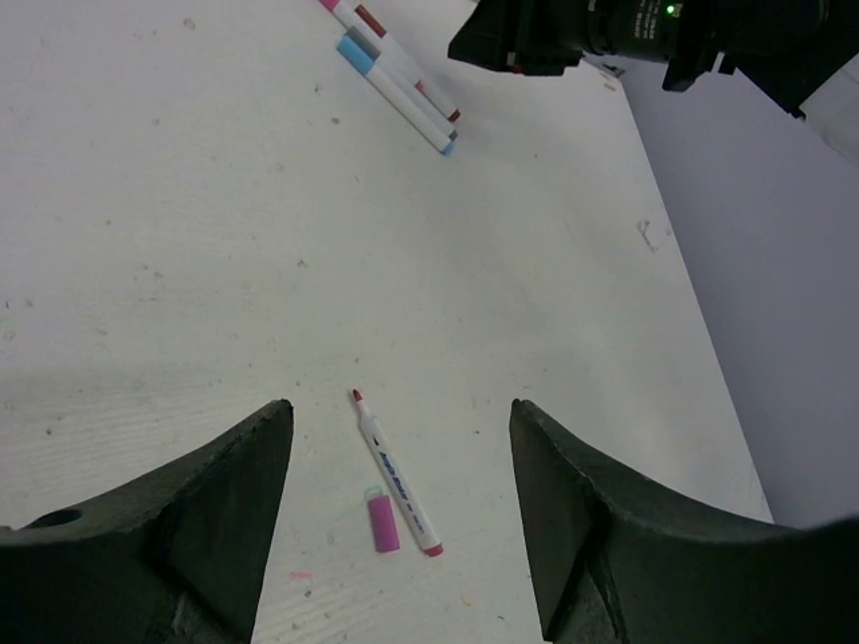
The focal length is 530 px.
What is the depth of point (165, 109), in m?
0.300
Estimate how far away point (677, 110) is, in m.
0.763
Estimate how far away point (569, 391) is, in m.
0.463
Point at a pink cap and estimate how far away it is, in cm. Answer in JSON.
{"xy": [383, 522], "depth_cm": 30.1}
